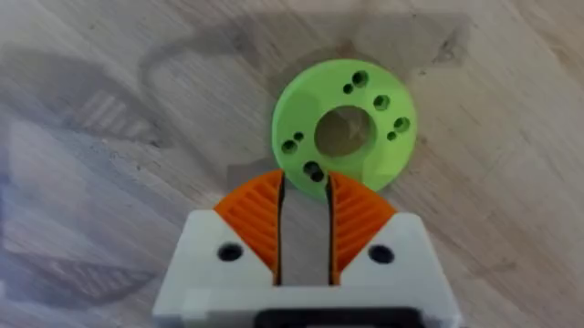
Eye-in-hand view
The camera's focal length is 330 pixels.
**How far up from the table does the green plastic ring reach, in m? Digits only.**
0.021

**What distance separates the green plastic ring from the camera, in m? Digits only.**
0.190

